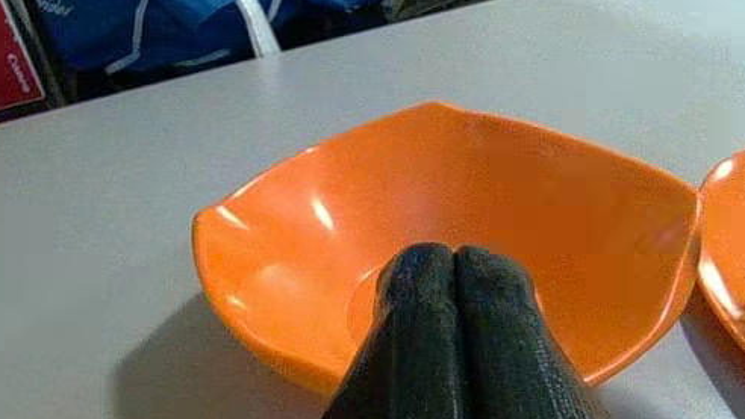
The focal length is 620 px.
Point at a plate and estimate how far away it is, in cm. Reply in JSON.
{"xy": [414, 192], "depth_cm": 31.2}
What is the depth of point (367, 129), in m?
0.313
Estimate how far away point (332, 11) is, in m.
0.666
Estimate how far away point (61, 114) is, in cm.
51.2
